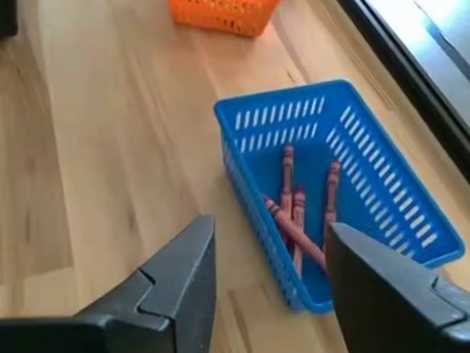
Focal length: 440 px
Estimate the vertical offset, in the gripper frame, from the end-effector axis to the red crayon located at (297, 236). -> For the arm to point straight at the red crayon located at (297, 236), its up/down shift in the gripper's frame is 9.7 cm down.
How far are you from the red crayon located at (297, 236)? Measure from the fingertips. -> Right now, the red crayon located at (297, 236) is 19.7 cm from the gripper tips.
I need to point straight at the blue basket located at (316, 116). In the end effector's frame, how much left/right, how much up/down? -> To center the blue basket located at (316, 116) on the tool axis, the gripper moves 4.7 cm right and 3.3 cm down.
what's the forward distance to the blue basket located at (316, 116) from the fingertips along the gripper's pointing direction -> Projected onto the approach axis, the distance from the fingertips to the blue basket located at (316, 116) comes to 24.3 cm.
